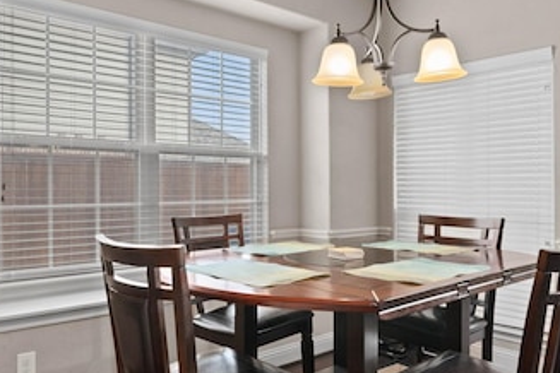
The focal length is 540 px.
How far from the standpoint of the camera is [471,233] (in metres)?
3.75

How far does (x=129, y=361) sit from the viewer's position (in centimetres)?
153

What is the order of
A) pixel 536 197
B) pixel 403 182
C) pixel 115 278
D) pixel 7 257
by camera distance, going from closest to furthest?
pixel 115 278, pixel 7 257, pixel 536 197, pixel 403 182

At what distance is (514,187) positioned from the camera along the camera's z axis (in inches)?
140

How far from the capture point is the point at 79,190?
9.91ft

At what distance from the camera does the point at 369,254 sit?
2.39 meters

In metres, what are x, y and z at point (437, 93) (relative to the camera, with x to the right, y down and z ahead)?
(1.15, -0.68, 3.99)

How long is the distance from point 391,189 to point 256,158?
1120mm

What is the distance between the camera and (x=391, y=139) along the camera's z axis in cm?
425

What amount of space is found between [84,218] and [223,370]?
1.67 m

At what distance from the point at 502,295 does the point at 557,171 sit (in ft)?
3.02

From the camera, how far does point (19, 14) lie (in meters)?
2.83

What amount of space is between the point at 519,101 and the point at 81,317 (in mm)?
2944

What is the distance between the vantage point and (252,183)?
391 cm

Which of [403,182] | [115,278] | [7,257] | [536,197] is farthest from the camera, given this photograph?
[403,182]

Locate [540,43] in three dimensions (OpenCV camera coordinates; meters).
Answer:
(1.62, -0.89, 3.42)

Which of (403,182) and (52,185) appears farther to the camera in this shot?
(403,182)

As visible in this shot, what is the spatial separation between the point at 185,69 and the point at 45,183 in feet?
3.79

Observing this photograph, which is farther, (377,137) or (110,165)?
(377,137)

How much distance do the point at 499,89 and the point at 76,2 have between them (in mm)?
2678

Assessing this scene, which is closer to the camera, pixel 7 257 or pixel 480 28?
pixel 7 257

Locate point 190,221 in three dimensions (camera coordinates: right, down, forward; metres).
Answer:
(-0.46, 0.18, 2.78)

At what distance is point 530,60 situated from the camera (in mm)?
3457
